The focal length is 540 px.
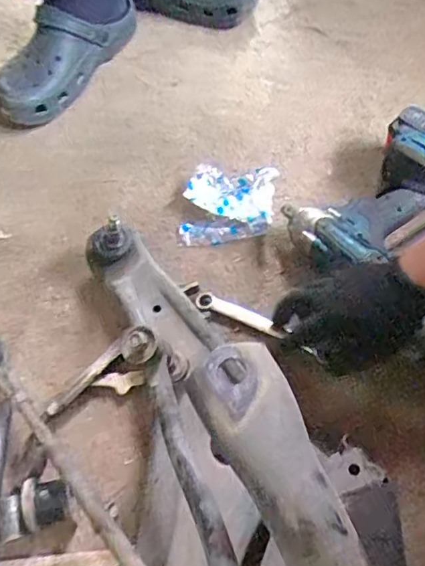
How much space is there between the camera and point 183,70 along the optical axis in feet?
2.603

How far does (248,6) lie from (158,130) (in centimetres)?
26.0

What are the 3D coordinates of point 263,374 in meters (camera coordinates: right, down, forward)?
(0.032, 0.057, 0.336)

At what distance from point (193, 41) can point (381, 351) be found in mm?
545

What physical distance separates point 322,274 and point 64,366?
0.961 feet

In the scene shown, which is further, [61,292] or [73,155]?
[73,155]

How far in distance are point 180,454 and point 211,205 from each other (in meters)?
0.341

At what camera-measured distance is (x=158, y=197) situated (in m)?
0.700

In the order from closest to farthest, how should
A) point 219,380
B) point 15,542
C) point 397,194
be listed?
point 219,380, point 15,542, point 397,194

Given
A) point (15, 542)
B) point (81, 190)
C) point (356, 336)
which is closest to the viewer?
point (15, 542)

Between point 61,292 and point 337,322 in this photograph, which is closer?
point 337,322

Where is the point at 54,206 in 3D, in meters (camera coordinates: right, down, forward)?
(-0.201, -0.098, 0.690)

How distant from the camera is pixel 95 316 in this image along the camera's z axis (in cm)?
61.3

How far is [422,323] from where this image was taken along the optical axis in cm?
54.0

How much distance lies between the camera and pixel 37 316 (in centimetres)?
62.1

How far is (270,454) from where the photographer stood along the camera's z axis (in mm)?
311

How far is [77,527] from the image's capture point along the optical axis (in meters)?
0.502

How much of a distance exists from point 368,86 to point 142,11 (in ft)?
1.155

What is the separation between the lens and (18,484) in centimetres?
51.4

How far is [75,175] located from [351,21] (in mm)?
501

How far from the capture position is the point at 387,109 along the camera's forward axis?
2.413 ft

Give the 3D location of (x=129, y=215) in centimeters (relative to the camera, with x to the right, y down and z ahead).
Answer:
(-10.6, -8.6, 68.8)

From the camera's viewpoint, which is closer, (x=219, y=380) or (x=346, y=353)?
(x=219, y=380)
